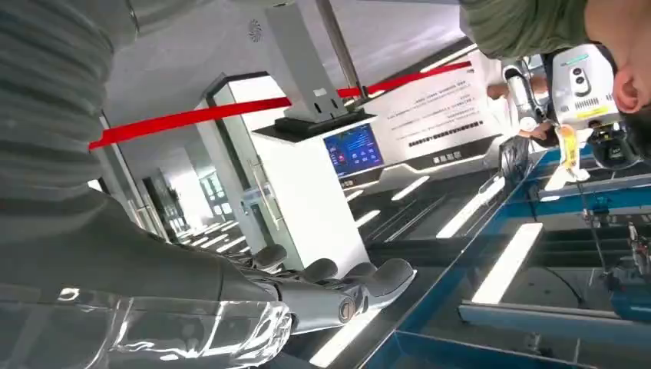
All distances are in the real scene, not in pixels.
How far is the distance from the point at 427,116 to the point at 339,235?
16.897 feet

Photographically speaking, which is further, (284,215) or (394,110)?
(394,110)

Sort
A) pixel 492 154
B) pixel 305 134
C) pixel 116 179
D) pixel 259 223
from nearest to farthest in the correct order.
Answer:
1. pixel 305 134
2. pixel 116 179
3. pixel 259 223
4. pixel 492 154

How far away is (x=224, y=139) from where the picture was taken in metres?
3.93

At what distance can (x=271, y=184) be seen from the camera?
347.7 centimetres

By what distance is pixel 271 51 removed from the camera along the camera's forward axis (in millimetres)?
1397

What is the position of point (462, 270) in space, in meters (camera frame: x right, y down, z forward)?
(1.323, 0.813, 3.211)

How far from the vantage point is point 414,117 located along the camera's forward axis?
8289mm

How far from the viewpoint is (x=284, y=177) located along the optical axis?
3.61m

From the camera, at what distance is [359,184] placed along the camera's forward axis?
32.341ft

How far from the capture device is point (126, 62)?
7.657ft

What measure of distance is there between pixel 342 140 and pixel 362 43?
550.1cm

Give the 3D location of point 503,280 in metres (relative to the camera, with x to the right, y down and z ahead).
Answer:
(1.470, 0.769, 2.726)

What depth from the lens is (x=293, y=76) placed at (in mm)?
1371

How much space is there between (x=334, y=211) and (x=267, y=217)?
2.702 feet

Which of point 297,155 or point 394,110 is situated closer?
point 297,155

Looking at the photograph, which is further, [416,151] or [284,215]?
[416,151]

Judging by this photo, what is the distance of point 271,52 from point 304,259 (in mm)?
2589

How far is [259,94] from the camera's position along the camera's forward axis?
3614 millimetres

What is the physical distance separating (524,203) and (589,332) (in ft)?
10.22

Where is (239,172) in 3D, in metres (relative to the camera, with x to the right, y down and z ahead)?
(-1.031, -0.175, 3.968)

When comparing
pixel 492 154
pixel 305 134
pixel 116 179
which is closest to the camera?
pixel 305 134

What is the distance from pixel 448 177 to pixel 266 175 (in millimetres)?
5925
